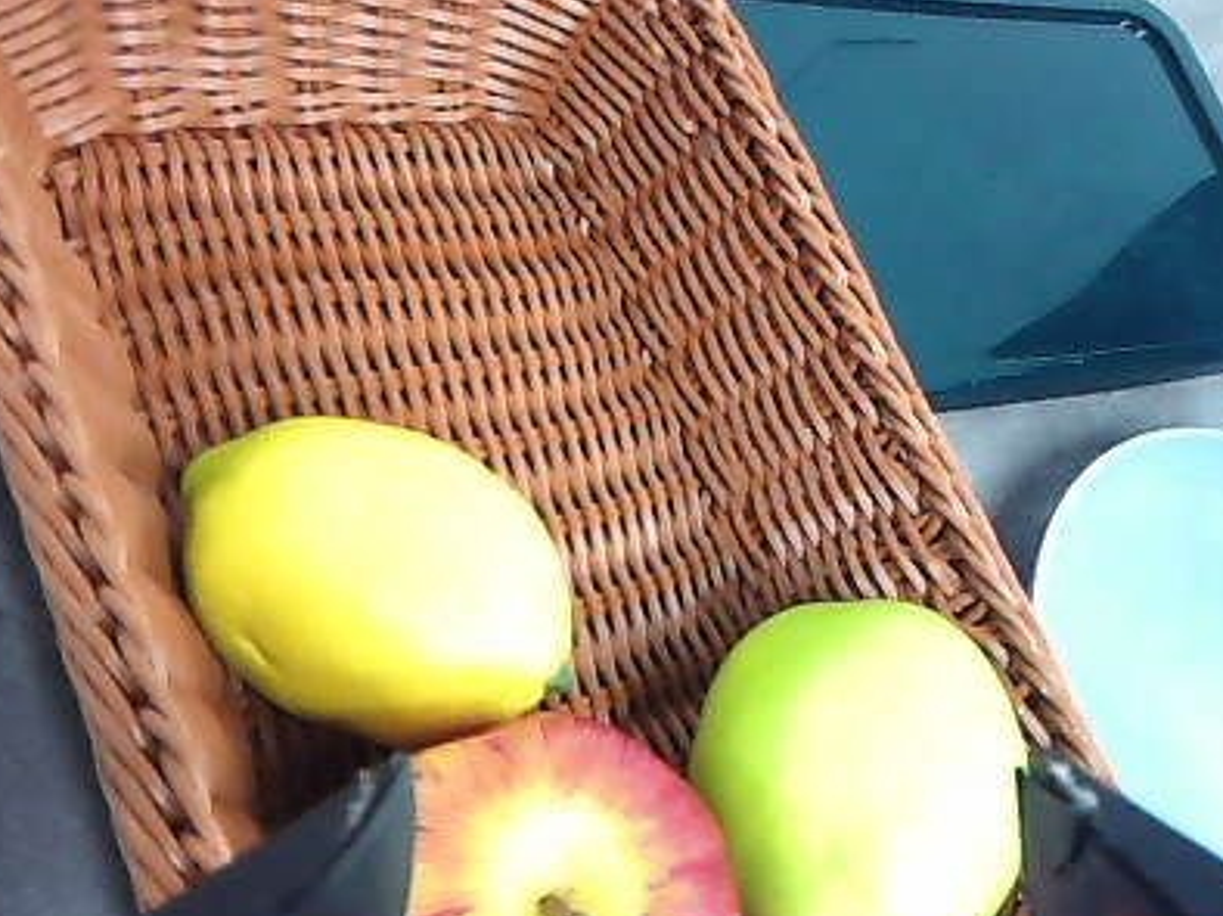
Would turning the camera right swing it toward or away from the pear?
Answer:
toward
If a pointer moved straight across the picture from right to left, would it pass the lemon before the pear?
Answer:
no
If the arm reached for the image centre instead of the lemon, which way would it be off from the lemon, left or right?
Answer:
right
